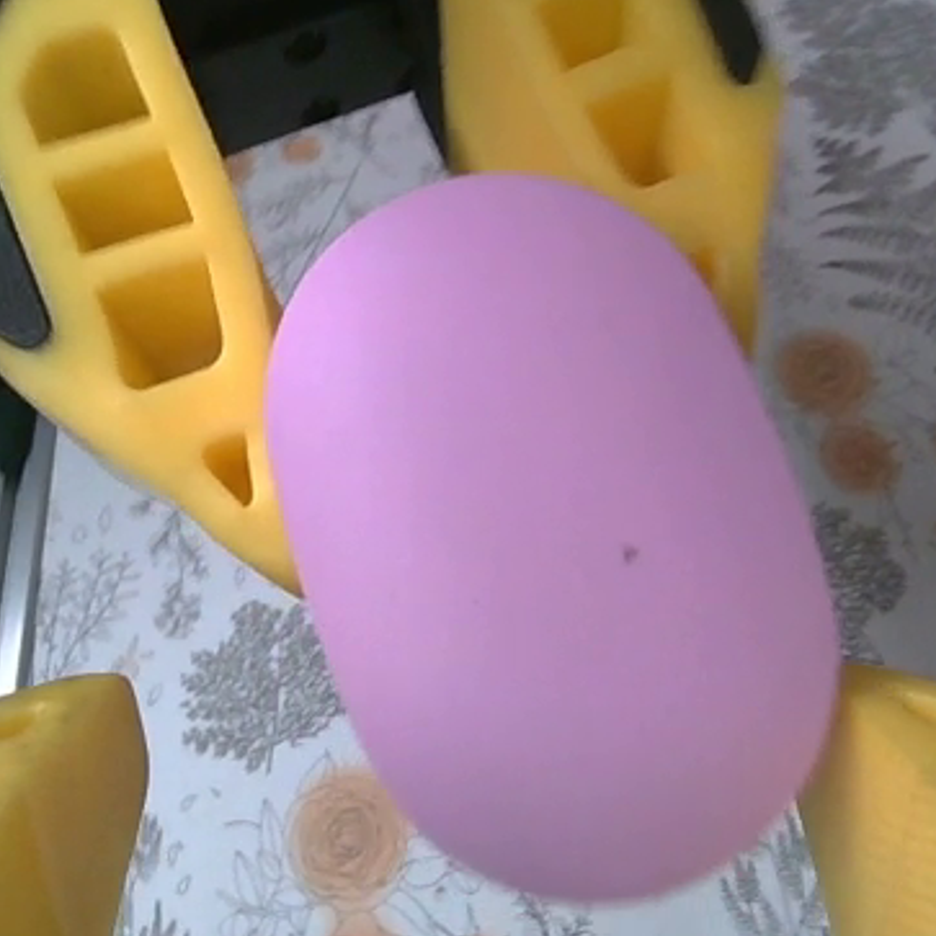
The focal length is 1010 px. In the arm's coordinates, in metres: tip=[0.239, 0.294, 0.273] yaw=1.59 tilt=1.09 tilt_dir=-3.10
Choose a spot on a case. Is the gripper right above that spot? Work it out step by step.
Case: at (553, 542)
Spot straight below the gripper: (468, 718)
Error right in the image ≈ 0.007 m
Error up in the image ≈ 0.004 m
Image right, in the arm's axes = (cos(yaw), sin(yaw)) = (cos(1.59), sin(1.59)) = (-0.019, 1.000)
Image up, in the arm's axes = (-sin(yaw), cos(yaw)) = (-1.000, -0.019)
Move = error right × image right + error up × image up = 0.007 × (-0.019, 1.000) + 0.004 × (-1.000, -0.019) = (-0.004, 0.007) m
New position = tip + move = (0.239, 0.294) + (-0.004, 0.007) = (0.235, 0.301) m
Length of the move = √((-0.004)² + 0.007²) = 0.008 m
Lined up (within 0.02 m)? 0.008 < 0.02, so yes
